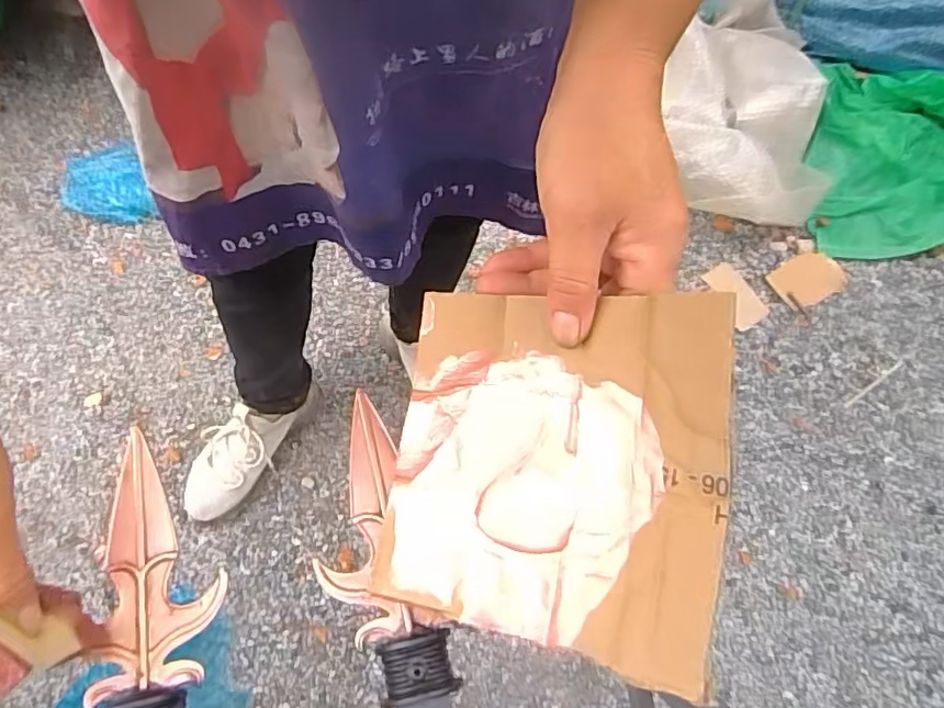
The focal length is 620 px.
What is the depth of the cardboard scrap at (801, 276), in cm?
112.9
